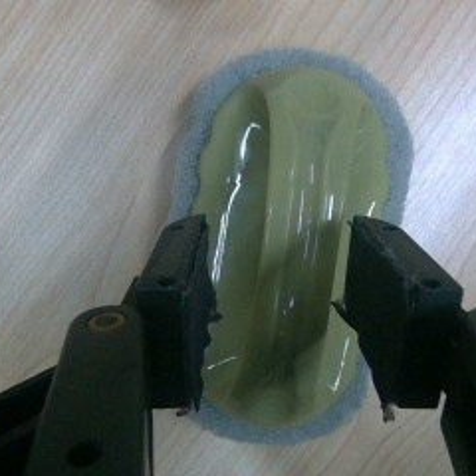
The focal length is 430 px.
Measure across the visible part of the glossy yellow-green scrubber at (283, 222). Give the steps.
Actual size ≈ 13.3 cm
Endpoints: (243, 438), (315, 52)
Size in pixels = √((315 - 243)² + (438 - 52)²) = 393 px
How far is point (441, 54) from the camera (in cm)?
16.1
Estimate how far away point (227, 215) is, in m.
0.13
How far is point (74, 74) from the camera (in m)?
0.16
